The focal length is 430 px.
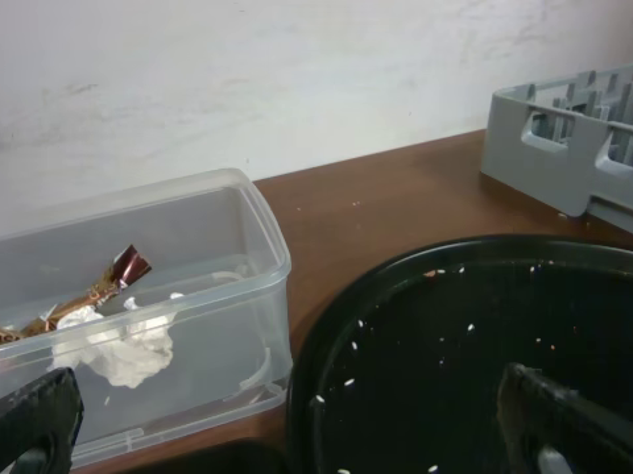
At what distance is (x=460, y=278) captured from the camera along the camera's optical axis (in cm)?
39.0

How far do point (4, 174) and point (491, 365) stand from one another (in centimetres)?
58.9

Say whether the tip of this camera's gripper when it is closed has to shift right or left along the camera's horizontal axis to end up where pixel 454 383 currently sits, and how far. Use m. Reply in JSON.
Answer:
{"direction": "right", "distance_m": 0.100}

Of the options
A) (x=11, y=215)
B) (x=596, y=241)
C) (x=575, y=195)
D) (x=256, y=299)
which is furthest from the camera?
(x=11, y=215)

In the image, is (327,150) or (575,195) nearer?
(575,195)

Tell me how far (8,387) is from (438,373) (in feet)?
0.879

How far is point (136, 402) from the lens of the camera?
26.6 centimetres

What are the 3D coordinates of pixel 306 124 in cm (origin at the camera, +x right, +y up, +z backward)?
(-1.5, 16.7, -63.4)

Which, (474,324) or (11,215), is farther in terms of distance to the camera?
(11,215)

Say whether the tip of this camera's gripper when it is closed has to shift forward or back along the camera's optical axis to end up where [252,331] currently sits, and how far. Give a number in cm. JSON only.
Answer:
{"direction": "forward", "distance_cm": 17.0}

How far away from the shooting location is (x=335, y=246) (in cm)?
46.7

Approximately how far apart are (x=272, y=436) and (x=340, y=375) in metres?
0.063

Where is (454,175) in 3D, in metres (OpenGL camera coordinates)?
(0.187, 0.084, -0.593)

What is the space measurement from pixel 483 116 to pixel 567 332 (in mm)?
502

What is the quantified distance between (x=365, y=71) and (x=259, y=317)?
0.483 metres

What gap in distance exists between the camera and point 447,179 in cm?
58.7

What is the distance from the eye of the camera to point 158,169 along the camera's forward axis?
587 mm

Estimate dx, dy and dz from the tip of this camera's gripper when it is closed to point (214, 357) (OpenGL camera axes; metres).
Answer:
(-0.058, -0.042, -0.172)

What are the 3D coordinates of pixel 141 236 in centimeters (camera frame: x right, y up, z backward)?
(-16.3, 0.1, -38.9)

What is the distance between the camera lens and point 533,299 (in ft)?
1.186

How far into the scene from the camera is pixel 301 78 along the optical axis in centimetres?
60.1

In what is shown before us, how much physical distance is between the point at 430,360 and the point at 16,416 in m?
0.285

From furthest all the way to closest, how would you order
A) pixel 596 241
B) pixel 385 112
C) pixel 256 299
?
pixel 385 112, pixel 596 241, pixel 256 299

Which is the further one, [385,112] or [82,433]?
[385,112]

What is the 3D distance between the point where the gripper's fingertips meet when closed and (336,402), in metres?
0.210

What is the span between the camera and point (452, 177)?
1.948 feet

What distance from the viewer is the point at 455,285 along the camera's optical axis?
38.4 cm
